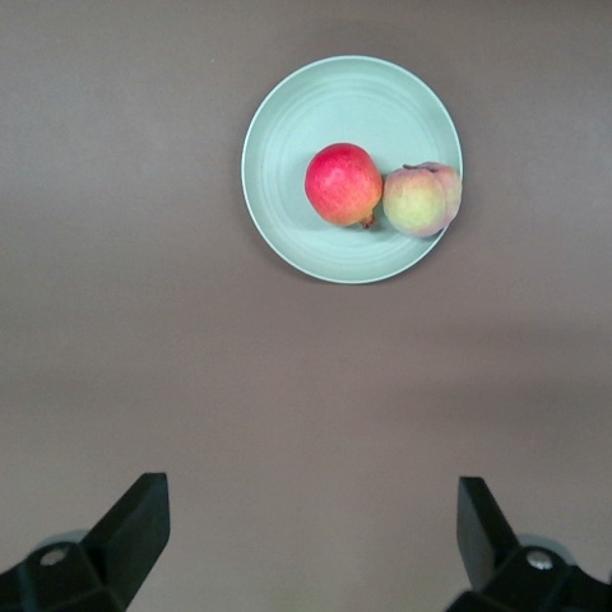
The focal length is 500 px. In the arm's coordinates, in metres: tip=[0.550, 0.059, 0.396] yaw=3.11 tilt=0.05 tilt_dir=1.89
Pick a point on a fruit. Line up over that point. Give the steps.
Fruit: pixel (342, 179)
Going straight down, the gripper lands at: (330, 303)
Error right in the picture ≈ 0.014 m
Error up in the picture ≈ 0.129 m
Picture right, in the arm's axes = (cos(yaw), sin(yaw)) = (cos(3.11), sin(3.11)) = (-1.000, 0.032)
Picture up, in the arm's axes = (-sin(yaw), cos(yaw)) = (-0.032, -1.000)
Move = error right × picture right + error up × picture up = 0.014 × (-1.000, 0.032) + 0.129 × (-0.032, -1.000) = (-0.018, -0.129) m
New position = tip + move = (0.550, 0.059) + (-0.018, -0.129) = (0.532, -0.070) m
Distance to move = √((-0.018)² + (-0.129)²) = 0.130 m
Lined up before the move (within 0.02 m)? 0.130 ≥ 0.02, so no
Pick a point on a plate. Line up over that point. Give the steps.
Plate: pixel (367, 102)
Going straight down, the gripper lands at: (330, 303)
Error right in the picture ≈ 0.043 m
Error up in the picture ≈ 0.211 m
Picture right, in the arm's axes = (cos(yaw), sin(yaw)) = (cos(3.11), sin(3.11)) = (-1.000, 0.032)
Picture up, in the arm's axes = (-sin(yaw), cos(yaw)) = (-0.032, -1.000)
Move = error right × picture right + error up × picture up = 0.043 × (-1.000, 0.032) + 0.211 × (-0.032, -1.000) = (-0.050, -0.210) m
New position = tip + move = (0.550, 0.059) + (-0.050, -0.210) = (0.500, -0.151) m
Distance to move = √((-0.050)² + (-0.210)²) = 0.216 m
Lined up before the move (within 0.02 m)? 0.216 ≥ 0.02, so no
